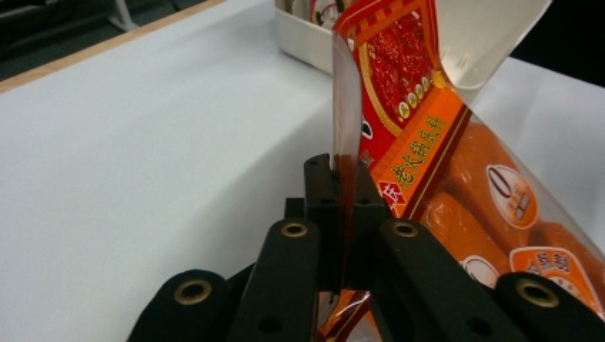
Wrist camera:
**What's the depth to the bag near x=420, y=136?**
Roughly 0.158 metres.

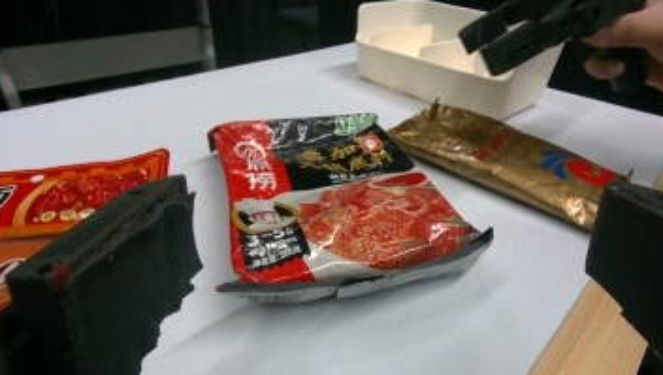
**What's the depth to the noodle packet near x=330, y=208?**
Roughly 0.245 metres.

